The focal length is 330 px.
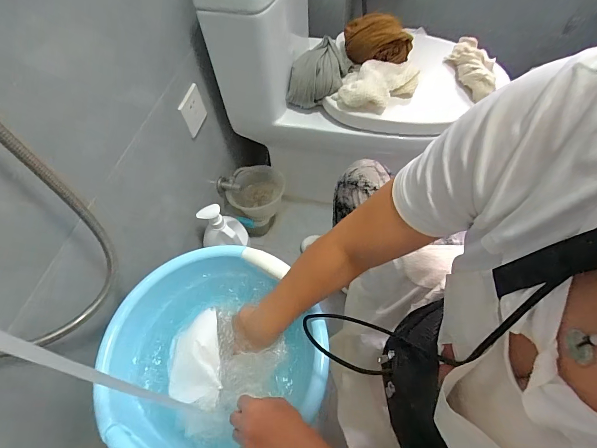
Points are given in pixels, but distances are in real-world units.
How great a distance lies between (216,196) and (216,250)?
0.412 m

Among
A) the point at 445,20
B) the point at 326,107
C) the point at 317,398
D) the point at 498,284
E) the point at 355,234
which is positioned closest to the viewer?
the point at 498,284

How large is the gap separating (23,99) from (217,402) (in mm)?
657

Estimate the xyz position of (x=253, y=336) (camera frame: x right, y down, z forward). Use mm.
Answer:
(-74, 185, 536)

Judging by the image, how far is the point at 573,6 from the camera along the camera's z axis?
122.8cm

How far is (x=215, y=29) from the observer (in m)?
0.650

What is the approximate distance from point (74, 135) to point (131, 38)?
236 millimetres

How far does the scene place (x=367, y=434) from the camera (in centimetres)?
55.0

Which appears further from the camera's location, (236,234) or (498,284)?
(236,234)

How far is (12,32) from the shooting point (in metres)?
0.564

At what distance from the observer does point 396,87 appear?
751 millimetres

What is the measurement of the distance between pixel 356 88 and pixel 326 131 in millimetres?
122

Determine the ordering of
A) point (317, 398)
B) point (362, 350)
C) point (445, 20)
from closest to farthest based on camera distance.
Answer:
1. point (317, 398)
2. point (362, 350)
3. point (445, 20)

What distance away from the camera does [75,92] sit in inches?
25.98

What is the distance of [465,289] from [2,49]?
0.813m

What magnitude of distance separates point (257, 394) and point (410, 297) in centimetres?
30.0

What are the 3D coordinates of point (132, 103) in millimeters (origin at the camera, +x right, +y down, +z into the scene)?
(-370, -268, 728)

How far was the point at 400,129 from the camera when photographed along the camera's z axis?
773 mm

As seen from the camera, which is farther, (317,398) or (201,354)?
(201,354)

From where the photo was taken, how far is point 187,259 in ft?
1.884

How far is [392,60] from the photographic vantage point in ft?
2.490

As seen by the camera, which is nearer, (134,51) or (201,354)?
(201,354)

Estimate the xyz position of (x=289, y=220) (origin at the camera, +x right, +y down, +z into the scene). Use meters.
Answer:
(-0.029, -0.012, 1.085)
